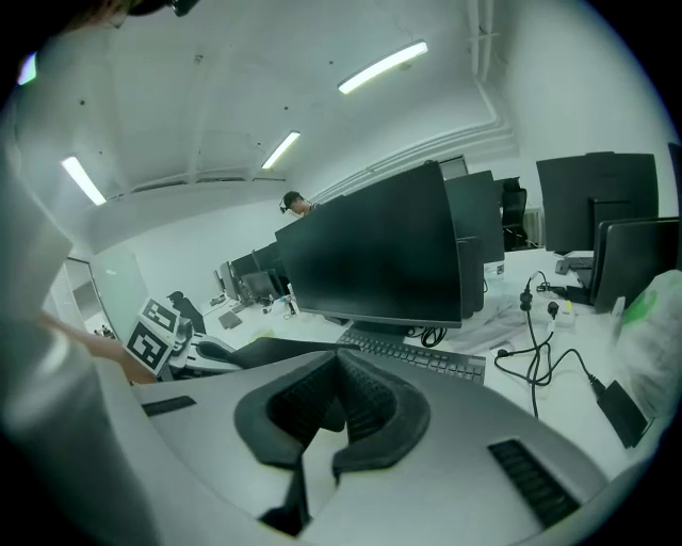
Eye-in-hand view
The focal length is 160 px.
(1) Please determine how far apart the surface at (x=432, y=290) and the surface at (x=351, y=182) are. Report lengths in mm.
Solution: ~3623 millimetres
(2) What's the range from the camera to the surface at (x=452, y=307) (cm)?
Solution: ~28.0 centimetres
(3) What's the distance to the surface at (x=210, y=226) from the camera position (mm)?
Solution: ~2960 millimetres
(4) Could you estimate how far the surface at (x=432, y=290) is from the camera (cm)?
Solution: ~29.6 centimetres
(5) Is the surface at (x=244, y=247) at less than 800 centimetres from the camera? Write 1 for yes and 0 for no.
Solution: 1
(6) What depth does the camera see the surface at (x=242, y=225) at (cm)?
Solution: ~350.1 centimetres
